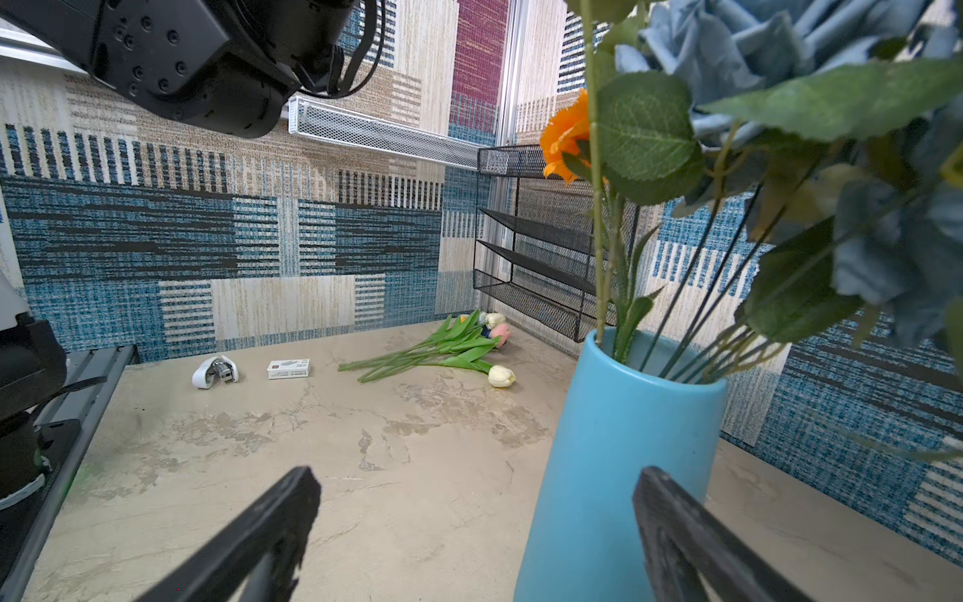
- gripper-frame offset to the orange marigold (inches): 2.0 right, 3.3 up and 5.8 forward
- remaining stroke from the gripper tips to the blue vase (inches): 2.3
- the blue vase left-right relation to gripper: right
